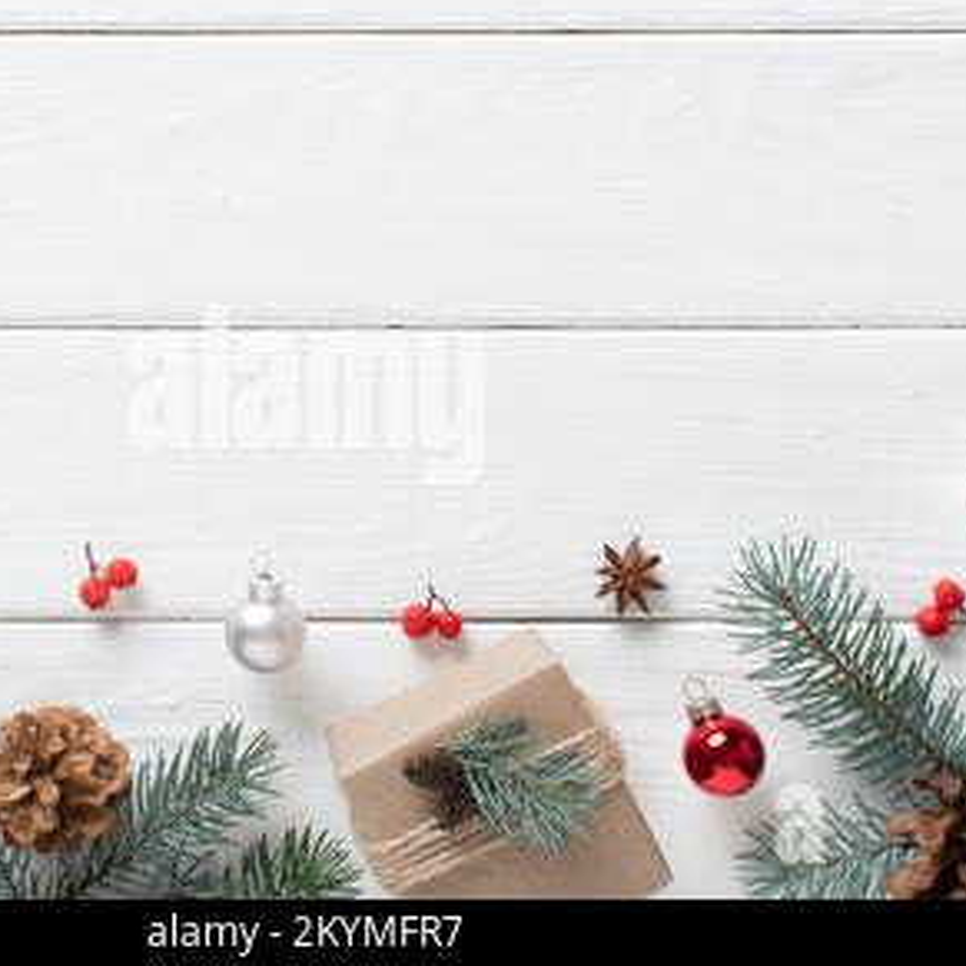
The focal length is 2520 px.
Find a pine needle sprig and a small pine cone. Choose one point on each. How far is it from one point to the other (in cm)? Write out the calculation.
Pine needle sprig: pixel (844, 668), depth ~ 74.3 cm
Small pine cone: pixel (51, 778), depth ~ 73.5 cm
Gap across the image ~ 23.5 cm
Depth gap = 74.3 - 73.5 = 0.8 cm
Distance = sqrt(gap across the image**2 + depth gap**2) = sqrt(23.5**2 + 0.8**2) = 23.5 cm
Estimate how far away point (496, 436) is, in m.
0.777
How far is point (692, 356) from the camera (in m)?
0.775
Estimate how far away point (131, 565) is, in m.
0.772
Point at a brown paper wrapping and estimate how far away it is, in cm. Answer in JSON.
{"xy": [439, 722], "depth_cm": 74.4}
